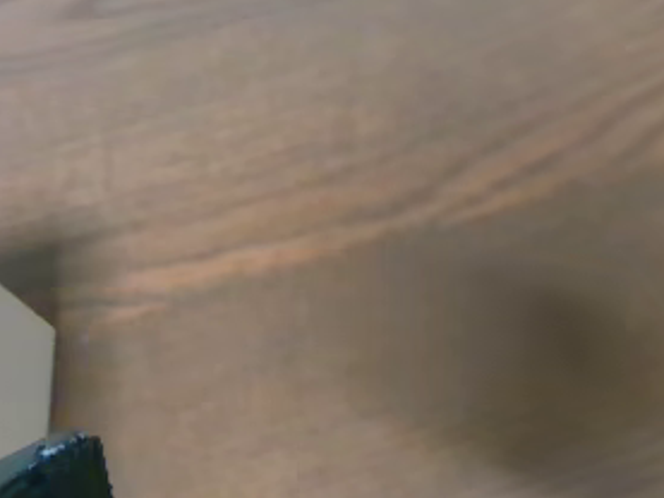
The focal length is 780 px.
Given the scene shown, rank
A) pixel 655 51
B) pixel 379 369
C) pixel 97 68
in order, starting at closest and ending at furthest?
pixel 379 369 < pixel 655 51 < pixel 97 68

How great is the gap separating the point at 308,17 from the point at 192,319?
20.9 centimetres

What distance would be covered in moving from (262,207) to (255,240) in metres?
0.02

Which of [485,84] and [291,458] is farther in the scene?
[485,84]

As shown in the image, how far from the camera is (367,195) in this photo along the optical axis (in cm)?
40.8

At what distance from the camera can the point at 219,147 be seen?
0.45 metres

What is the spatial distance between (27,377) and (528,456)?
0.22m

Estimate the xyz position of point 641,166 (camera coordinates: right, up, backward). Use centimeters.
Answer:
(15.8, 4.2, -37.7)

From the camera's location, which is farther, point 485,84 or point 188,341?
point 485,84

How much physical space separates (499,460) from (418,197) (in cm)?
14.2

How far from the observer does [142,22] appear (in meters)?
0.52

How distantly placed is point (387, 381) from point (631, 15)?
26.1 cm

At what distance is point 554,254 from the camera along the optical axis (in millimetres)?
363

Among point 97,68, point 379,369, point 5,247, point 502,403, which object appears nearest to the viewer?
point 502,403

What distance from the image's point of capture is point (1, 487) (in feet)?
0.28

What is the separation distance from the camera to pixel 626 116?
39.5cm

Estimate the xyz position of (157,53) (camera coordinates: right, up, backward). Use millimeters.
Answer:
(-105, 121, -501)

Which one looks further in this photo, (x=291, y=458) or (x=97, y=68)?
(x=97, y=68)

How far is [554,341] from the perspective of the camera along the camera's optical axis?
34.1cm

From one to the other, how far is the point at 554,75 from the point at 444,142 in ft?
0.25

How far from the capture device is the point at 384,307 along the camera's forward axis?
0.37 meters

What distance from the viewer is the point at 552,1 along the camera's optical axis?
452 millimetres

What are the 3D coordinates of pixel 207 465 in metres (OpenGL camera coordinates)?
(-0.051, -0.093, -0.353)
